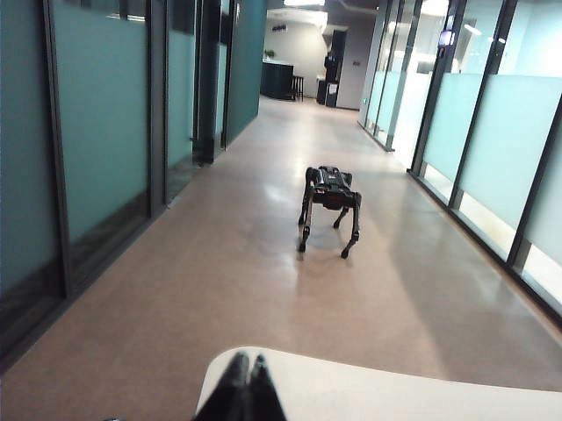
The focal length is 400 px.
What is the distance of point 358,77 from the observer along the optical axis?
7532 millimetres

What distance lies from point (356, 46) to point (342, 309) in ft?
21.421

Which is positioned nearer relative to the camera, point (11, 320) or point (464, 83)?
point (11, 320)

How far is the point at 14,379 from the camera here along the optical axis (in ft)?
4.342

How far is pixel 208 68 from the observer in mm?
3778

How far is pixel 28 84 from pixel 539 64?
9.122 ft

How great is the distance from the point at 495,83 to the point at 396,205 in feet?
3.960

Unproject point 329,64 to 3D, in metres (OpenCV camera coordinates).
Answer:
(0.763, -2.725, 7.391)

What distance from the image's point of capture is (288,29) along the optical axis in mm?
7153

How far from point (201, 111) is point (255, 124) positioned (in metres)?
2.786

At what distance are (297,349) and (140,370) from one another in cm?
59.3

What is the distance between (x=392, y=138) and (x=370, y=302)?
4137 mm

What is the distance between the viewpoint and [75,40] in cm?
157.3

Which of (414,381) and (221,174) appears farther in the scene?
(221,174)

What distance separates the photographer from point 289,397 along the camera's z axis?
1.296ft

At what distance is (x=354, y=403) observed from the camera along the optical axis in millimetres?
397

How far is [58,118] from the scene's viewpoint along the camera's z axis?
147.8 centimetres

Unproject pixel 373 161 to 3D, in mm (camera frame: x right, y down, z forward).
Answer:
(1093, -639, 5112)

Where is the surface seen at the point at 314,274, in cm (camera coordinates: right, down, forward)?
(14.6, 35.2, 220.4)

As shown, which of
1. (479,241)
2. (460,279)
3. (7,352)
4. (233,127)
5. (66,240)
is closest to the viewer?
(7,352)

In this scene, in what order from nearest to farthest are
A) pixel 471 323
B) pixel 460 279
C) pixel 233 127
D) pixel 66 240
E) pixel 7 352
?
pixel 7 352 → pixel 66 240 → pixel 471 323 → pixel 460 279 → pixel 233 127

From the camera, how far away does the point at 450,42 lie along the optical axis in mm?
3999

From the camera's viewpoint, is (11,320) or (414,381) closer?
(414,381)
